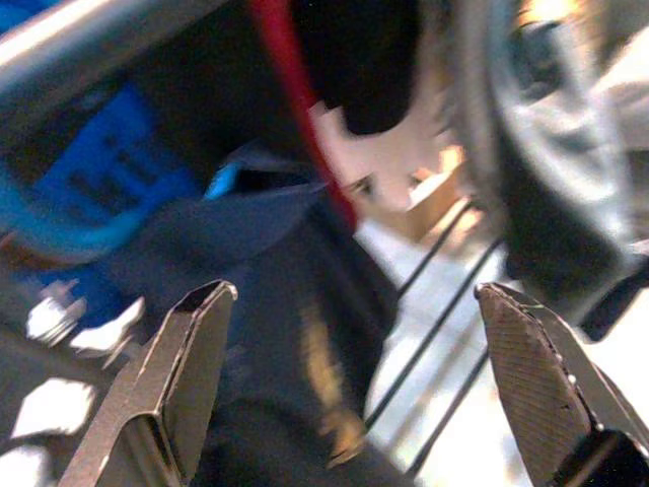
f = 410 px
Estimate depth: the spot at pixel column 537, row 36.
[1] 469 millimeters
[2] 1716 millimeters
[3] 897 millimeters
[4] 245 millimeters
4
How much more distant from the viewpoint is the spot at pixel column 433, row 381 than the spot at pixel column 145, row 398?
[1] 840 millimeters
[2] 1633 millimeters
1
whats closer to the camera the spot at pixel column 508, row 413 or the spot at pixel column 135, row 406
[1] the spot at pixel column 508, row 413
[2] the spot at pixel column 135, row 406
2
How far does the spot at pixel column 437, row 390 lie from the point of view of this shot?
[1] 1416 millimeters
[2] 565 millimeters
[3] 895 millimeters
3
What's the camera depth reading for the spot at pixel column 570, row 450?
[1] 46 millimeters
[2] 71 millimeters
2
